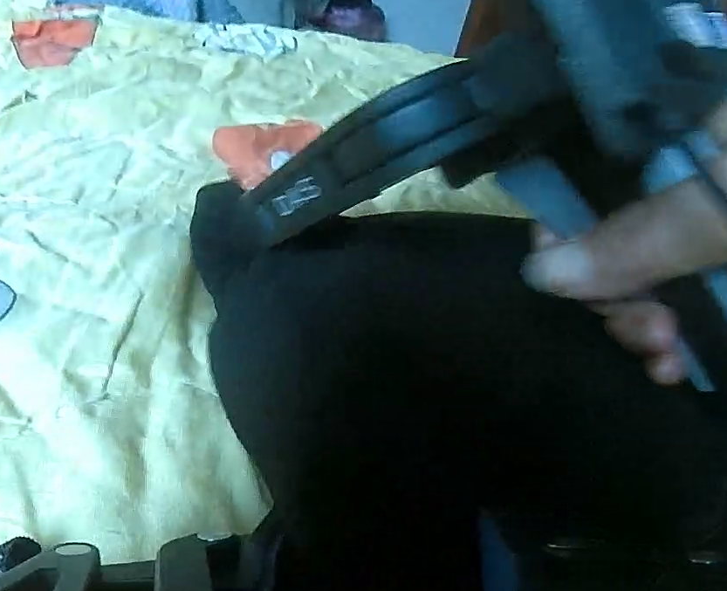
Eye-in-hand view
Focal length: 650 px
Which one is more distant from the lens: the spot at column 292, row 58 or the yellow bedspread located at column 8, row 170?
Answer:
spot at column 292, row 58
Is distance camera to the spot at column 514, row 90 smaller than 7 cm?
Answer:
no
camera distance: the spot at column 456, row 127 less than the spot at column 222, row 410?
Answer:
yes
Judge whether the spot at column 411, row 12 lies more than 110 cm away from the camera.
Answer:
yes
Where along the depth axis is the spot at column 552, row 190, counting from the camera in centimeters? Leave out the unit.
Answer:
17.4
